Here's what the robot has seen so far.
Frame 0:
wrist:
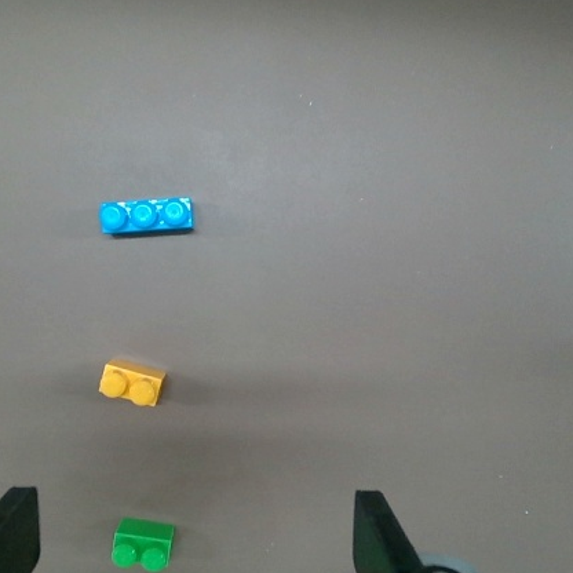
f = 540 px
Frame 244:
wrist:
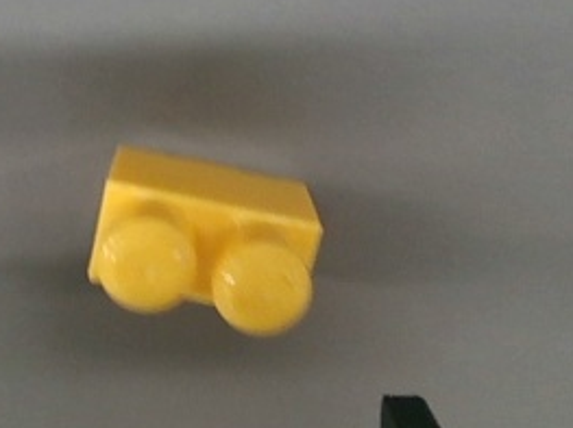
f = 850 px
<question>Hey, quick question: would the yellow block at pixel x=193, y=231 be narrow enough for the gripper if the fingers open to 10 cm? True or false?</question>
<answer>True.</answer>
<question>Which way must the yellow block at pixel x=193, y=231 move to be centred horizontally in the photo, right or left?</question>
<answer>Right.</answer>
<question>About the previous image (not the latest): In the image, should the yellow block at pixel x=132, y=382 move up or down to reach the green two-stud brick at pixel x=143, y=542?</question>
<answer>Down.</answer>
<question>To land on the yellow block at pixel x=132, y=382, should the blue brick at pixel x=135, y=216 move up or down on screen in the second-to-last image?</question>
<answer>Down.</answer>
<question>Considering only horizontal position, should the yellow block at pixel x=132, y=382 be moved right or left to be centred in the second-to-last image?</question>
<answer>Right.</answer>
